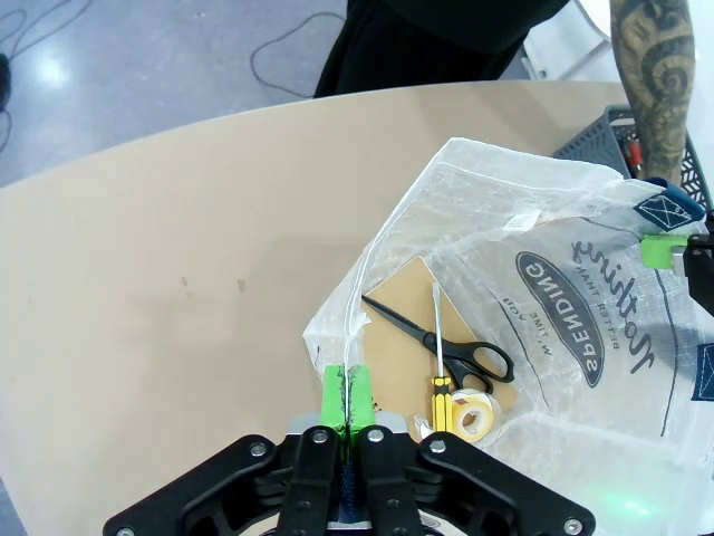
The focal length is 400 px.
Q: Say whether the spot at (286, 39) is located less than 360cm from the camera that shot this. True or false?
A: True
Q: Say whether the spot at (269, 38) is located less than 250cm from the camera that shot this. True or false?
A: True
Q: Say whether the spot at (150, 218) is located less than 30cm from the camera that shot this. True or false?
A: False
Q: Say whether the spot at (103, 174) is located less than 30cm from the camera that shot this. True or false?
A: False
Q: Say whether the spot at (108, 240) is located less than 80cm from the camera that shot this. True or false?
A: True
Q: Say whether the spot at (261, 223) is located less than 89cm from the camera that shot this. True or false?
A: True
